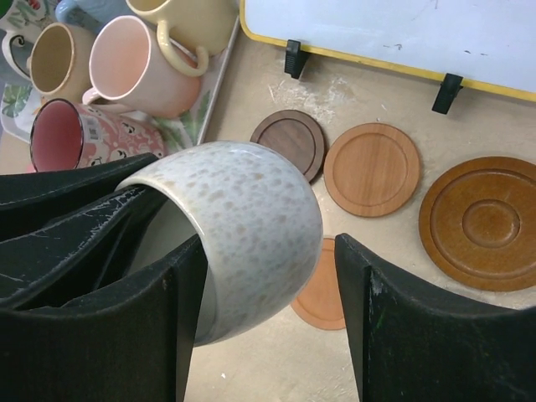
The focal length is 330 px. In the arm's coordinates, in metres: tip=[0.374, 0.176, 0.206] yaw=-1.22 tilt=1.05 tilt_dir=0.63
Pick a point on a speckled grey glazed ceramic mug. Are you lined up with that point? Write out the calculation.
Speckled grey glazed ceramic mug: at (249, 205)
Spot straight below the gripper: (271, 240)
Offset right in the image ~ 0.002 m
Offset up in the image ~ 0.013 m
Image right, in the arm's axes = (cos(yaw), sin(yaw)) = (cos(-1.22), sin(-1.22)) = (0.344, -0.939)
Image up, in the arm's axes = (-sin(yaw), cos(yaw)) = (0.939, 0.344)
Move = offset right * image right + offset up * image up = 0.002 * (0.344, -0.939) + 0.013 * (0.939, 0.344) = (0.013, 0.003) m
Goal = tip + move = (0.374, 0.176) + (0.013, 0.003) = (0.387, 0.179) m
Length of the move = sqrt(0.013**2 + 0.003**2) = 0.013 m
Lined up (within 0.02 m)? 0.013 < 0.02, so yes
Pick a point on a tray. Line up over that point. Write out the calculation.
Tray: at (185, 131)
Spot straight below the gripper: (271, 240)
Offset right in the image ~ -0.206 m
Offset up in the image ~ 0.132 m
Image right, in the arm's axes = (cos(yaw), sin(yaw)) = (cos(-1.22), sin(-1.22)) = (0.344, -0.939)
Image up, in the arm's axes = (-sin(yaw), cos(yaw)) = (0.939, 0.344)
Move = offset right * image right + offset up * image up = -0.206 * (0.344, -0.939) + 0.132 * (0.939, 0.344) = (0.053, 0.239) m
Goal = tip + move = (0.374, 0.176) + (0.053, 0.239) = (0.427, 0.415) m
Length of the move = sqrt(0.053**2 + 0.239**2) = 0.245 m
Lined up before moving (within 0.02 m)? 0.245 >= 0.02, so no
